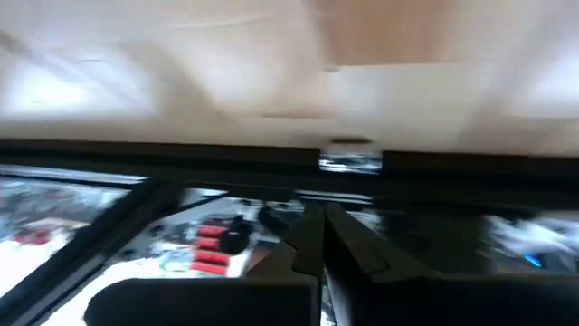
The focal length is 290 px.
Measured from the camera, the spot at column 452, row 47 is 8.1 cm away.
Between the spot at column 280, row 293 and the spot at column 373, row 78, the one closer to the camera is the spot at column 280, row 293.
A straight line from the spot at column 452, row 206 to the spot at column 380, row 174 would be 3.6 cm long.
